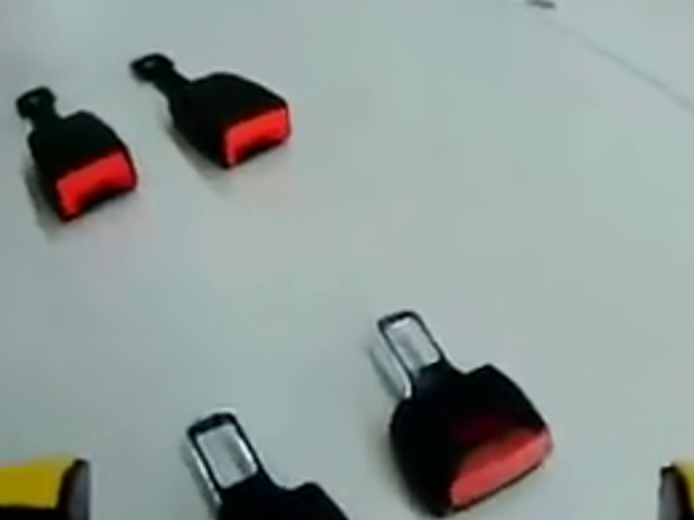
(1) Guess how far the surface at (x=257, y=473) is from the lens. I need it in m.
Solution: Approximately 0.192 metres
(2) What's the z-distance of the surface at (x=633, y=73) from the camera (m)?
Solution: Approximately 0.465 metres
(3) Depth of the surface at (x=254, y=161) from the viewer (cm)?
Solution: Approximately 32.5 centimetres
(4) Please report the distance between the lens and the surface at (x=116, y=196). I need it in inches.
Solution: Approximately 11.6 inches
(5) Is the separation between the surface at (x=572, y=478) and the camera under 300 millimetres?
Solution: Yes
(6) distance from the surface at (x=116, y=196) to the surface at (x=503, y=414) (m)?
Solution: Approximately 0.228 metres
